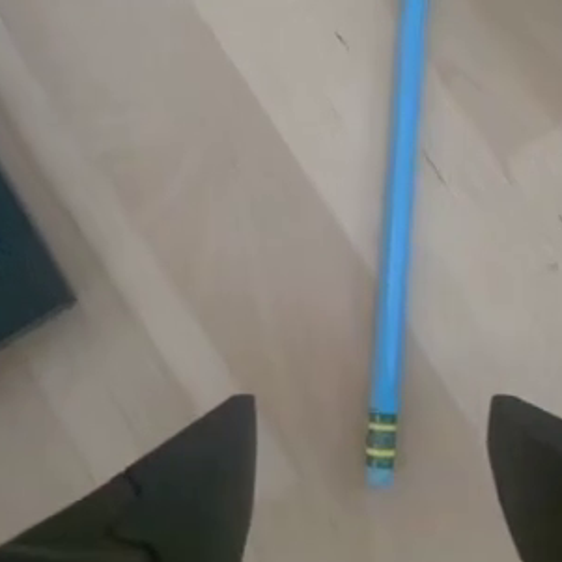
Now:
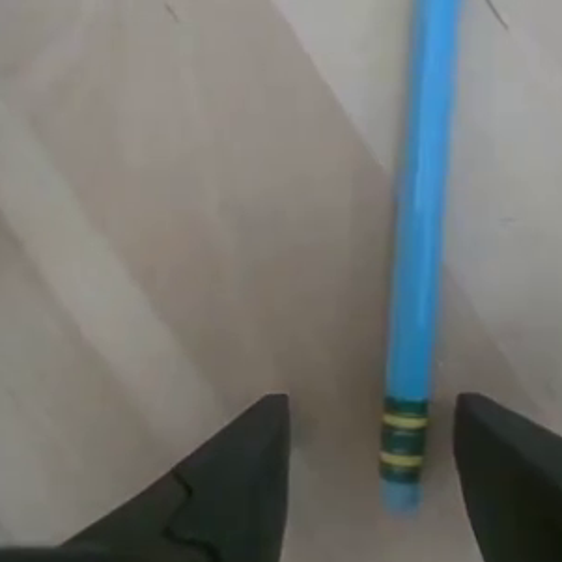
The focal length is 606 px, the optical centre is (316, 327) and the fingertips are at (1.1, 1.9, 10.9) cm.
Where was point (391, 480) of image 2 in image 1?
[373, 467]
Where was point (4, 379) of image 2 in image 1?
[121, 399]
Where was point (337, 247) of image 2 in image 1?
[338, 318]
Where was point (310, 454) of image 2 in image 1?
[319, 450]
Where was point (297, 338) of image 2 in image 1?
[311, 376]
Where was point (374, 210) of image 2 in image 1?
[364, 296]
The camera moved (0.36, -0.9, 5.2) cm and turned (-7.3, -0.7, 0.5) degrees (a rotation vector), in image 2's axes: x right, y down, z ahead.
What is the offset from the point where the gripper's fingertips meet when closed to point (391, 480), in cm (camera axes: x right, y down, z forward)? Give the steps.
Same point in image 1: (373, 467)
Lens distortion: small
Corrected for the turn = (373, 467) rotated by (7.3, 0.7, -0.5) degrees = (380, 387)
Disparity in y = 387 - 480 = -93 px
Pixels from centre = 387 - 327 = 60 px
Depth = (focal length * move down - pixels from centre * move ahead) / disparity = (606 * (-0.9) - 60 * 5.2) / (-93) = (-545.4 - 312) / (-93) = -857.4 / (-93) = 9.2 cm
Right of the camera = (x - centre x) * depth / focal length = (391 - 316) * 9.2 / 606 = 1.1 cm
Down from the camera = (y - centre y) * depth / focal length = (480 - 327) * 9.2 / 606 = 2.3 cm
Offset = (right, down, depth) - fingertips = (1.1, 2.3, 9.2) - (1.1, 1.9, 10.9) = (0.0, 0.4, -1.7) cm
Would closing now pinch that exact spot? yes
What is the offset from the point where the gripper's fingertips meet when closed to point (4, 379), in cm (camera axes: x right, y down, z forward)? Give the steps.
Same point in image 1: (121, 399)
Lens distortion: small
Corrected for the turn = (121, 399) rotated by (7.3, 0.7, -0.5) degrees = (131, 323)
Disparity in x = 131 - 4 = 127 px
Pixels from centre = 131 - 316 = -185 px
Depth = (focal length * move right - pixels from centre * move ahead) / disparity = (606 * 0.36 - (-185) * 5.2) / 127 = (218.16 - (-962)) / 127 = 1180.16 / 127 = 9.3 cm
Right of the camera = (x - centre x) * depth / focal length = (4 - 316) * 9.3 / 606 = -4.8 cm
Down from the camera = (y - centre y) * depth / focal length = (379 - 327) * 9.3 / 606 = 0.8 cm
Offset = (right, down, depth) - fingertips = (-4.8, 0.8, 9.3) - (1.1, 1.9, 10.9) = (-5.9, -1.1, -1.6) cm
Would closing now pinch that exact spot? no
